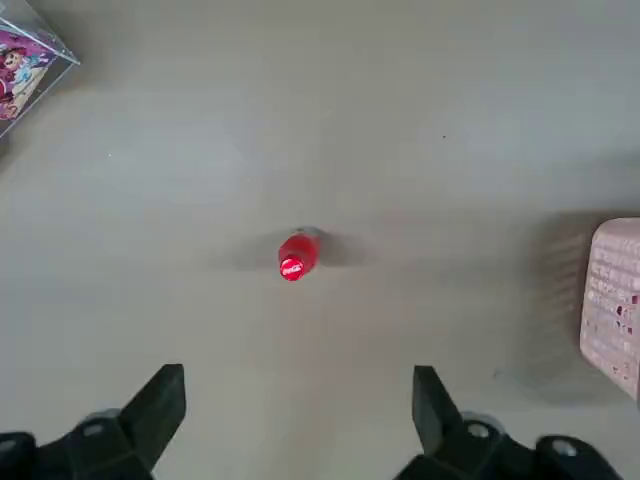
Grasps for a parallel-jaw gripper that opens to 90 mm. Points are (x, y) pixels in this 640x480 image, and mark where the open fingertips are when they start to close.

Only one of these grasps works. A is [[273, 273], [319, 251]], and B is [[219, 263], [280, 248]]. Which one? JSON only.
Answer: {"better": "A", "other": "finger_hits_object"}

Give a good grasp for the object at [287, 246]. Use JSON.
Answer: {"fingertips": [[273, 249], [319, 267]]}

